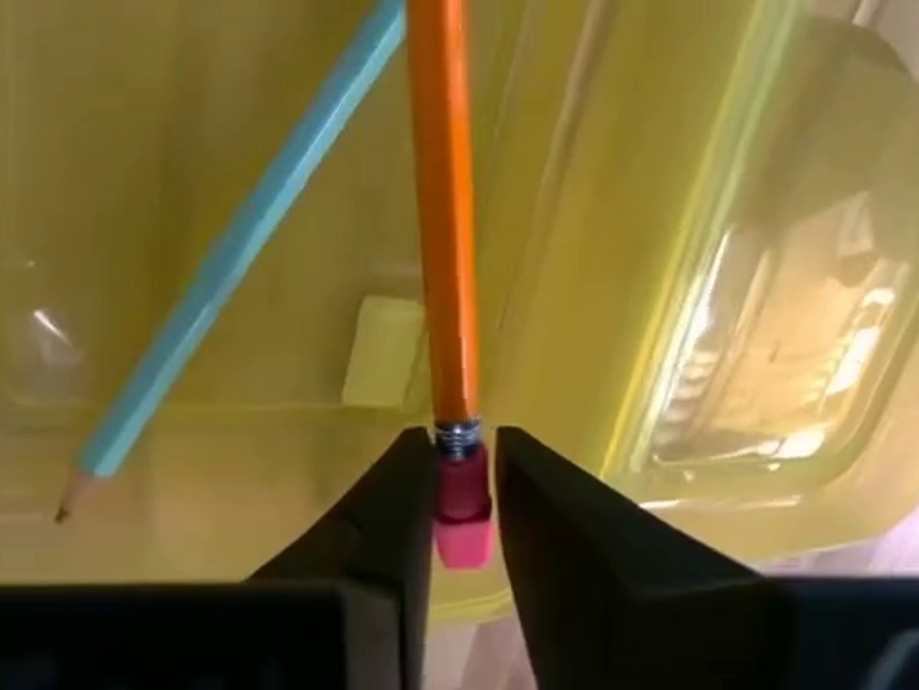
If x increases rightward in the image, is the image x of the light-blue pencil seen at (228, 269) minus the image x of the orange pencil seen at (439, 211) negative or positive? Negative
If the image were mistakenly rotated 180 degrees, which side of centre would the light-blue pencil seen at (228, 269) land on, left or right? Right
